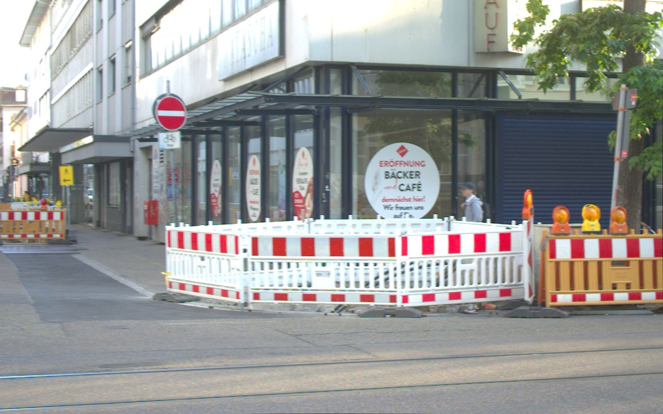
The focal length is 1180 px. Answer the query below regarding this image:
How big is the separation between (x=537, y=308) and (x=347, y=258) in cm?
256

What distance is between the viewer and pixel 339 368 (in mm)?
10281

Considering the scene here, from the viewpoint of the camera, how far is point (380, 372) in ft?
33.0

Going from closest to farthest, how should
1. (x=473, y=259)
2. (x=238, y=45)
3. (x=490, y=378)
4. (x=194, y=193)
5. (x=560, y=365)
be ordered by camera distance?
(x=490, y=378)
(x=560, y=365)
(x=473, y=259)
(x=238, y=45)
(x=194, y=193)

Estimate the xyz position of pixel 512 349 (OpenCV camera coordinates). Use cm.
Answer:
(179, 142, 1155)

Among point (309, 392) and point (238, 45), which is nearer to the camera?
point (309, 392)

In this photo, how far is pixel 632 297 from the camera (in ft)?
50.4

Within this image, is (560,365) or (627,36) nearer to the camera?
(560,365)

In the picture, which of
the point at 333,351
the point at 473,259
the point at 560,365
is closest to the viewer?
the point at 560,365

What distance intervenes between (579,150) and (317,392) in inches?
539

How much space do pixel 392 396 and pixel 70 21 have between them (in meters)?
63.2

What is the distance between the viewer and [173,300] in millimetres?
17441

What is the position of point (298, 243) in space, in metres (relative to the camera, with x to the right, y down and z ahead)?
(-0.41, 0.54, 15.69)

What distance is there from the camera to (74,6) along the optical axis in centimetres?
6556

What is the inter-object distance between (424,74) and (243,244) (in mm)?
8838

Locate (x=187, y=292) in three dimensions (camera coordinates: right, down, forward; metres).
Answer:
(-2.07, 1.30, 17.29)

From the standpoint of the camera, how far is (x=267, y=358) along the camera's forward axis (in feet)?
36.2

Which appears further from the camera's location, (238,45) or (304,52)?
(238,45)

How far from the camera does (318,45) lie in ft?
64.6

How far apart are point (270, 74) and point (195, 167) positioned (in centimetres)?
1058

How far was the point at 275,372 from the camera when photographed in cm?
1009

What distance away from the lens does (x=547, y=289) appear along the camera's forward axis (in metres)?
15.7

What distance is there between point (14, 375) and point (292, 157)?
14.5 m
